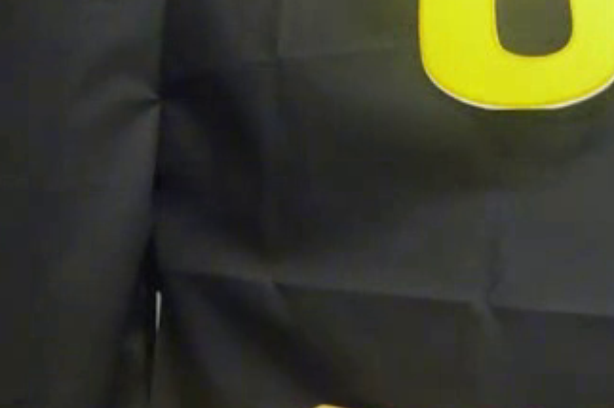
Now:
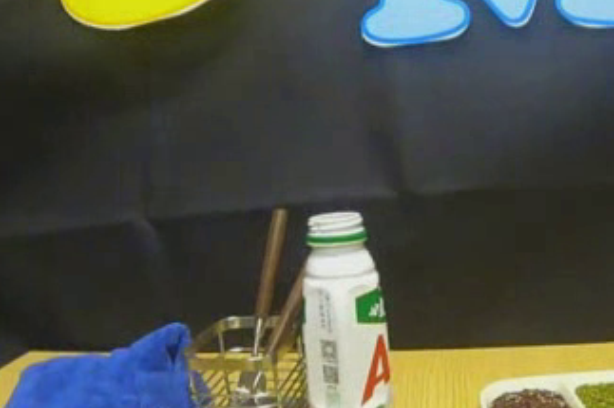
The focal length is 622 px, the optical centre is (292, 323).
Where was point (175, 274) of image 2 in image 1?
[506, 363]
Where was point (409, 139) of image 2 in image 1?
out of view
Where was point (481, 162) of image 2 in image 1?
out of view
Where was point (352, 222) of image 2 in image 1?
out of view
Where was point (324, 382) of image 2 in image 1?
out of view
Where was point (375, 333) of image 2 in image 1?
out of view
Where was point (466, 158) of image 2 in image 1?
out of view
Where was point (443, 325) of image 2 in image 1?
out of view
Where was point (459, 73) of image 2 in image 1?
out of view
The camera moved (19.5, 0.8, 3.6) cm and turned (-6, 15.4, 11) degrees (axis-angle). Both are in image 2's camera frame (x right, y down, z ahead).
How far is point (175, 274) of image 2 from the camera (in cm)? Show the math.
Same point in image 1: (506, 363)
Lens distortion: too large to triangulate
Depth by eye: about 73.1 cm
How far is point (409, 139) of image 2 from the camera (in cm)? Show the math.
Same point in image 1: out of view, so can't triangulate
Depth by eye: about 59.9 cm
